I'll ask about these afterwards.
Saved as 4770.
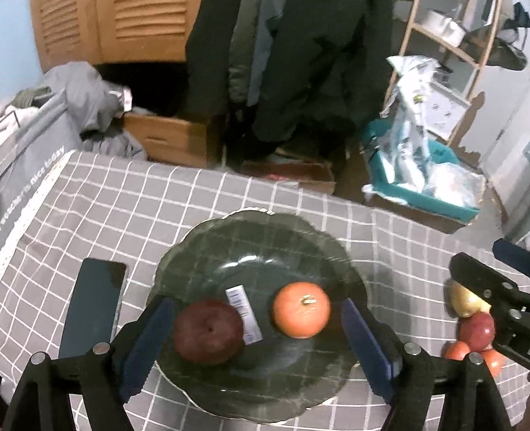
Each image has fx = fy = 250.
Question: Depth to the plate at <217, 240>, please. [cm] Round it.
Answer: about 31 cm

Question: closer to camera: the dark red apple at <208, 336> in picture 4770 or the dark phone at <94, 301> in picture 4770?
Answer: the dark red apple

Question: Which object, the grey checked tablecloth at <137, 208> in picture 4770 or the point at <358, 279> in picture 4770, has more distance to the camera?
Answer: the grey checked tablecloth at <137, 208> in picture 4770

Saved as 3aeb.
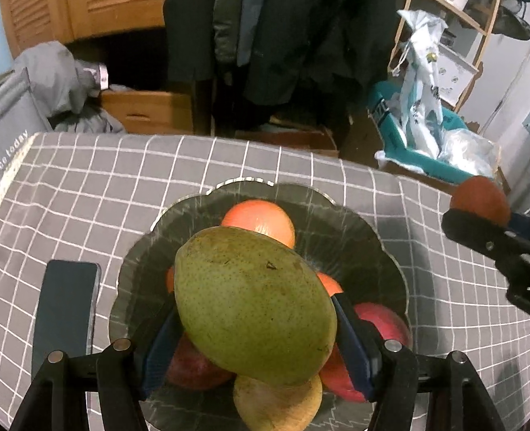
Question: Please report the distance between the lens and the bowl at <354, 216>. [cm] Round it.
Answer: about 22 cm

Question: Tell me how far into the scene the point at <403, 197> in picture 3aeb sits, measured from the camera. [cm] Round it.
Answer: about 28 cm

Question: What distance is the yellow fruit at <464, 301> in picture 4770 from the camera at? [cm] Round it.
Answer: about 28 cm

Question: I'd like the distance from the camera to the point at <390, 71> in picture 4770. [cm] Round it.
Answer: about 46 cm

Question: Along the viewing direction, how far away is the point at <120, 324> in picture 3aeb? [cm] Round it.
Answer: about 15 cm

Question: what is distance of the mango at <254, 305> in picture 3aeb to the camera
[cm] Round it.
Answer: about 7 cm

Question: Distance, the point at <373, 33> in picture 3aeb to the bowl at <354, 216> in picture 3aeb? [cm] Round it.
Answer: about 42 cm

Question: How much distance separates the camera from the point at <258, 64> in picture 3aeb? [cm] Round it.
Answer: about 39 cm

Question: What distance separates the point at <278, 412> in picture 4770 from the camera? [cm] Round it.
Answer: about 18 cm

